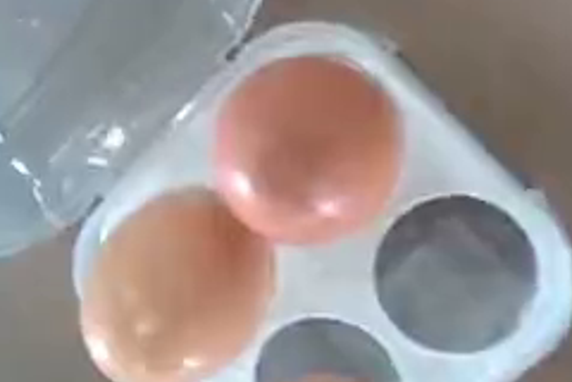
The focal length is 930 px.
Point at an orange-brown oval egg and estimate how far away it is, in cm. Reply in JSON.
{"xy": [308, 130], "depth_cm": 19.6}
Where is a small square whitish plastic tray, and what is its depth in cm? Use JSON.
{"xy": [439, 302], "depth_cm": 25.2}
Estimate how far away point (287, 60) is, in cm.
20.5
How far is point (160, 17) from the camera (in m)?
0.214
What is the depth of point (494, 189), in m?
0.219
